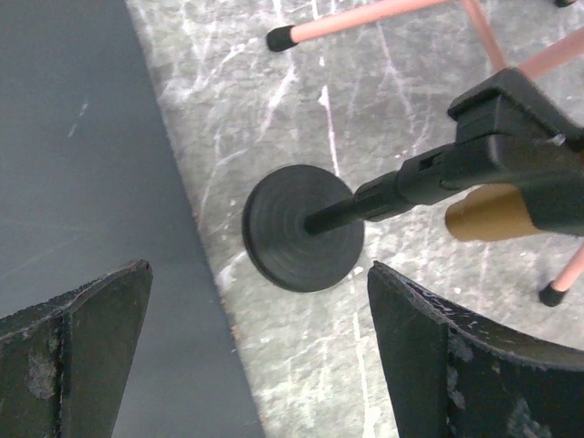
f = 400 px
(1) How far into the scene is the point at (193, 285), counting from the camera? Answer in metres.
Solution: Roughly 0.266 metres.
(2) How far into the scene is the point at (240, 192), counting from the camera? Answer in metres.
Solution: Roughly 0.333 metres.
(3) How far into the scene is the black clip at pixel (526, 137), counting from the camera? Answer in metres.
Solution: Roughly 0.138 metres.
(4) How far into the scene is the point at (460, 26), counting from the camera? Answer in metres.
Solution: Roughly 0.453 metres.
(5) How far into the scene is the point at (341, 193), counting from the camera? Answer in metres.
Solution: Roughly 0.349 metres.
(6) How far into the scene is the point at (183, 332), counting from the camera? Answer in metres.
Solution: Roughly 0.259 metres.
